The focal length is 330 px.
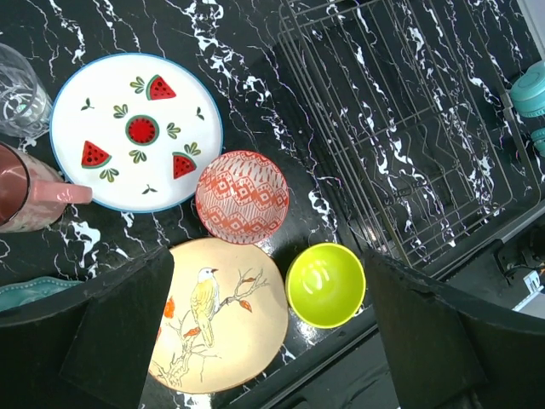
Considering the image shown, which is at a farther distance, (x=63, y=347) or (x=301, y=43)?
(x=301, y=43)

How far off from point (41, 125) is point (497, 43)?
769 millimetres

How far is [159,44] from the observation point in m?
0.45

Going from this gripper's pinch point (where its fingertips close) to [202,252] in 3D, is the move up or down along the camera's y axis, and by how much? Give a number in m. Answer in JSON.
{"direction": "down", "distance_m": 0.039}

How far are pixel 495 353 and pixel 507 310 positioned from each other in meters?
0.02

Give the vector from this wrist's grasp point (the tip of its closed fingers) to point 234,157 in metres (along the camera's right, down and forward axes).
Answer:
(-0.047, -0.083, 0.269)

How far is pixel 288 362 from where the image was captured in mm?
476

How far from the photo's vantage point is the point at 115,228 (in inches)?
16.65

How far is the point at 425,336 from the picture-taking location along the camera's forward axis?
9.1cm

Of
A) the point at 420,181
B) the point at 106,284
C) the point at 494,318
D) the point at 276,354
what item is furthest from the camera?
the point at 420,181

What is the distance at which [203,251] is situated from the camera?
1.418 ft

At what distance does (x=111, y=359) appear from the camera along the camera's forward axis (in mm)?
91

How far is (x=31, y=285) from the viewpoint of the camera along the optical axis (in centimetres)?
37.5

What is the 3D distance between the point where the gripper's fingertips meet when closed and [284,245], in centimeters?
33.7

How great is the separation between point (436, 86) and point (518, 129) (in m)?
0.19

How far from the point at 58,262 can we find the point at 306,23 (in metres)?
0.48

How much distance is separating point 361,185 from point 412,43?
0.888 feet

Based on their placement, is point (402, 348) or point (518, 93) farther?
point (518, 93)

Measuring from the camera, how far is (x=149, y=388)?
42.3cm

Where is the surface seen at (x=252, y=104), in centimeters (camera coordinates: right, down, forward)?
(-3.1, -15.0, 48.3)

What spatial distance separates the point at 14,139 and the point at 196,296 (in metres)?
0.29

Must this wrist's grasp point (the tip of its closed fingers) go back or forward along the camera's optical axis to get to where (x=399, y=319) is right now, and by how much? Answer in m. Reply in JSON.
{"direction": "back", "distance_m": 0.041}

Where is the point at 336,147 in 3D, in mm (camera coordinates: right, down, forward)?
(97, -92, 511)

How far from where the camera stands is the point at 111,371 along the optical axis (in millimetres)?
91

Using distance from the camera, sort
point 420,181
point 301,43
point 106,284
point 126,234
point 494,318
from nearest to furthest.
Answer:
point 494,318 → point 106,284 → point 126,234 → point 301,43 → point 420,181

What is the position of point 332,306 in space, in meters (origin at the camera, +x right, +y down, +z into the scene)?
(0.082, 0.137, 0.461)

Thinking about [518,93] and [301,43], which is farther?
[518,93]
